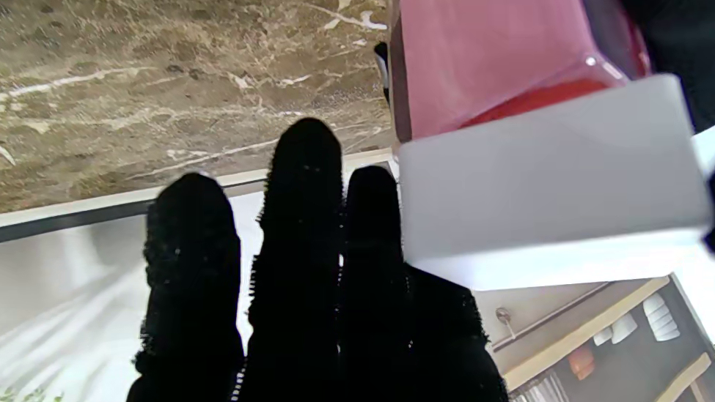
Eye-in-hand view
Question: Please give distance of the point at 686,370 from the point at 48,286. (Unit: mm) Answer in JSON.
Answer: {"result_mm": 1156}

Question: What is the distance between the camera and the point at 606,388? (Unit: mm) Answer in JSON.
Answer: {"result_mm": 709}

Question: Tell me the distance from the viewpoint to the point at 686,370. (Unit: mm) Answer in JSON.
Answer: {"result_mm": 803}

